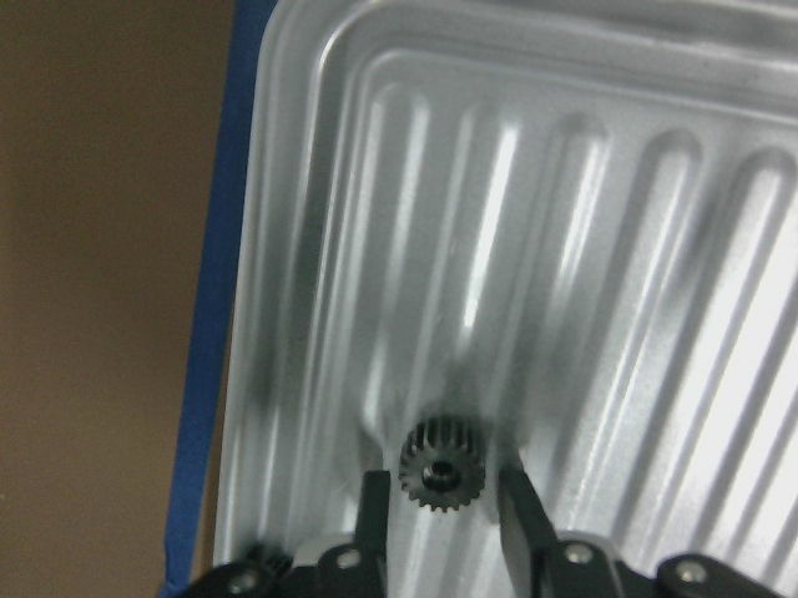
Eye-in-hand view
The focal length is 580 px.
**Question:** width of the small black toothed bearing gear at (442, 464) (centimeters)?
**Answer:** approx. 2.1 cm

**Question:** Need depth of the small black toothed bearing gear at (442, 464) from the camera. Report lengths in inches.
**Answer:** approx. 5.9 in

